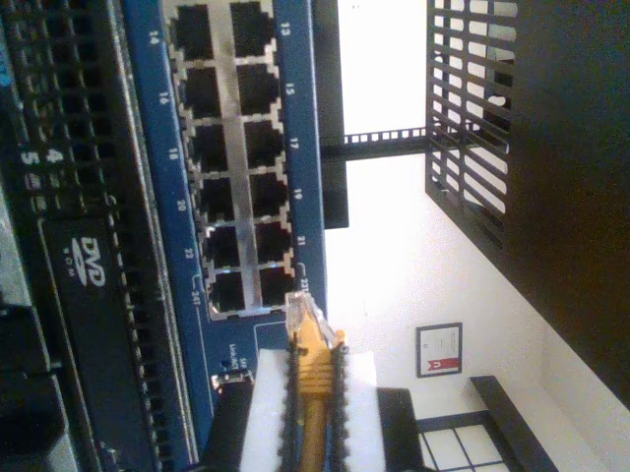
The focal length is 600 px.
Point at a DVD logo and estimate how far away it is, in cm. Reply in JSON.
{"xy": [89, 267], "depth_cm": 15.0}
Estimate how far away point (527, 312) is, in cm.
311.1
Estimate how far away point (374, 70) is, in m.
2.728
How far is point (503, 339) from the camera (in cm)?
313.5
